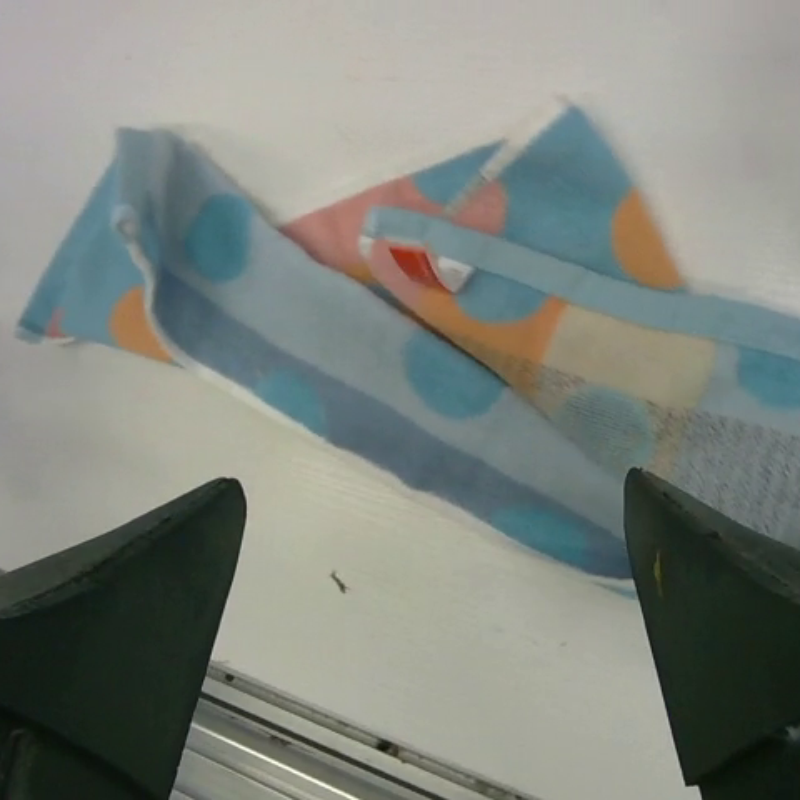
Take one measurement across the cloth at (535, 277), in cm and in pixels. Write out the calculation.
True span ~ 17.0 cm
Opposite edges: (443, 497), (598, 131)
Span in the image = sqrt((598 - 443)**2 + (497 - 131)**2) = 397 px
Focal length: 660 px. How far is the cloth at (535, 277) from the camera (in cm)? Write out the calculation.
Depth = focal length * true span / span in the image = 660 * 17.0 / 397 = 28.3 cm
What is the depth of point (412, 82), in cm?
29.2
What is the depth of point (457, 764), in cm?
31.6
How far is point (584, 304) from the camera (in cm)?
27.5
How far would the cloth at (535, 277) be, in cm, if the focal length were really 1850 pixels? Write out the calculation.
Depth = focal length * true span / span in the image = 1850 * 17.0 / 397 = 79.2 cm
